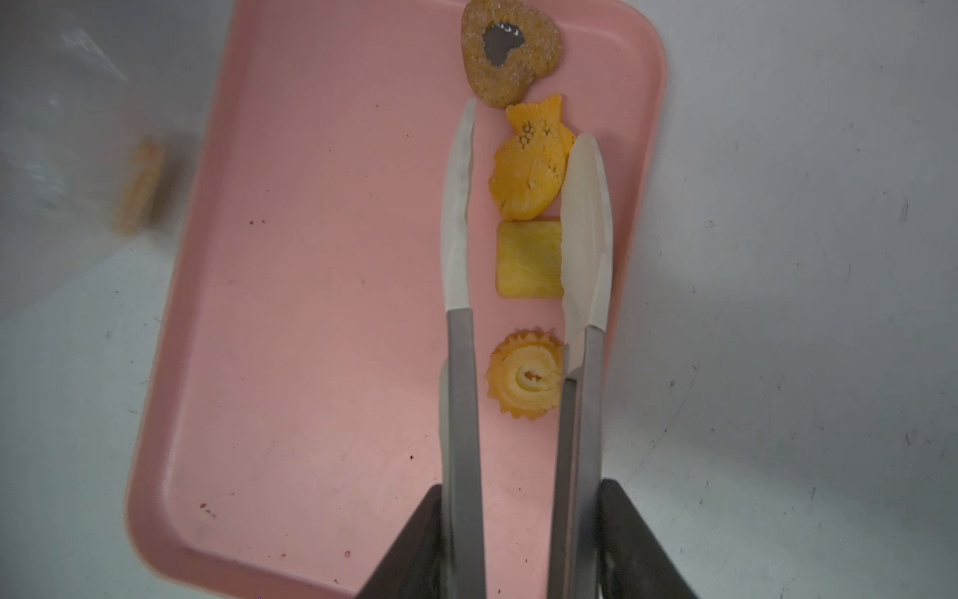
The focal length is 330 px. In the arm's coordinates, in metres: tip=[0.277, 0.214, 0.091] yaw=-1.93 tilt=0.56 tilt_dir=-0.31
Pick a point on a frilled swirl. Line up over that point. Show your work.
Frilled swirl: pixel (523, 379)
Where the gripper would land: (513, 437)
Error right in the image ~ 0.005 m
Error up in the image ~ 0.026 m
Image right, in the arm's axes = (cos(yaw), sin(yaw)) = (cos(-1.93), sin(-1.93)) = (-0.352, -0.936)
Image up, in the arm's axes = (-sin(yaw), cos(yaw)) = (0.936, -0.352)
Move = error right * image right + error up * image up = 0.005 * (-0.352, -0.936) + 0.026 * (0.936, -0.352) = (0.023, -0.014) m
New position = tip + move = (0.277, 0.214) + (0.023, -0.014) = (0.300, 0.200) m
Length of the move = sqrt(0.023**2 + (-0.014)**2) = 0.027 m
Lined up before moving (within 0.02 m)? 0.027 >= 0.02, so no
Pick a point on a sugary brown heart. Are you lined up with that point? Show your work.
Sugary brown heart: pixel (523, 72)
Where the gripper would land: (513, 437)
Error right in the image ~ 0.005 m
Error up in the image ~ 0.169 m
Image right, in the arm's axes = (cos(yaw), sin(yaw)) = (cos(-1.93), sin(-1.93)) = (-0.352, -0.936)
Image up, in the arm's axes = (-sin(yaw), cos(yaw)) = (0.936, -0.352)
Move = error right * image right + error up * image up = 0.005 * (-0.352, -0.936) + 0.169 * (0.936, -0.352) = (0.156, -0.064) m
New position = tip + move = (0.277, 0.214) + (0.156, -0.064) = (0.433, 0.150) m
Length of the move = sqrt(0.156**2 + (-0.064)**2) = 0.169 m
Lined up (within 0.02 m)? 0.169 >= 0.02, so no
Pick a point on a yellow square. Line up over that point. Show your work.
Yellow square: pixel (529, 259)
Where the gripper would land: (513, 437)
Error right in the image ~ 0.007 m
Error up in the image ~ 0.080 m
Image right, in the arm's axes = (cos(yaw), sin(yaw)) = (cos(-1.93), sin(-1.93)) = (-0.352, -0.936)
Image up, in the arm's axes = (-sin(yaw), cos(yaw)) = (0.936, -0.352)
Move = error right * image right + error up * image up = 0.007 * (-0.352, -0.936) + 0.080 * (0.936, -0.352) = (0.072, -0.035) m
New position = tip + move = (0.277, 0.214) + (0.072, -0.035) = (0.349, 0.179) m
Length of the move = sqrt(0.072**2 + (-0.035)**2) = 0.080 m
Lined up before moving (within 0.02 m)? 0.080 >= 0.02, so no
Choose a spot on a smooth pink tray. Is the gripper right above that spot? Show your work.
Smooth pink tray: pixel (310, 311)
Where the gripper would land: (513, 437)
Error right in the image ~ -0.107 m
Error up in the image ~ 0.057 m
Image right, in the arm's axes = (cos(yaw), sin(yaw)) = (cos(-1.93), sin(-1.93)) = (-0.352, -0.936)
Image up, in the arm's axes = (-sin(yaw), cos(yaw)) = (0.936, -0.352)
Move = error right * image right + error up * image up = -0.107 * (-0.352, -0.936) + 0.057 * (0.936, -0.352) = (0.091, 0.080) m
New position = tip + move = (0.277, 0.214) + (0.091, 0.080) = (0.368, 0.294) m
Length of the move = sqrt(0.091**2 + 0.080**2) = 0.121 m
Lined up (within 0.02 m)? 0.121 >= 0.02, so no
